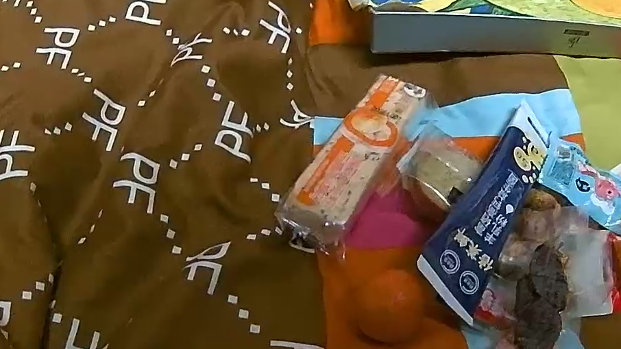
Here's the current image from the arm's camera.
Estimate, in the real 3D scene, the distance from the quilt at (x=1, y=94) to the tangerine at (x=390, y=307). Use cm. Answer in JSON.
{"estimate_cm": 25.5}
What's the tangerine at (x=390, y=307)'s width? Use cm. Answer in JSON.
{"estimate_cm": 3.7}
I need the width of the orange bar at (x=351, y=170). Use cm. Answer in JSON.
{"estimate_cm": 3.6}
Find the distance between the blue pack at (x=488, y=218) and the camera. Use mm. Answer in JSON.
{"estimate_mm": 273}
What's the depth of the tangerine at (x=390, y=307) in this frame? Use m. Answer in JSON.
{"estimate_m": 0.236}
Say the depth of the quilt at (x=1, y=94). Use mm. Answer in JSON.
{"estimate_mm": 246}
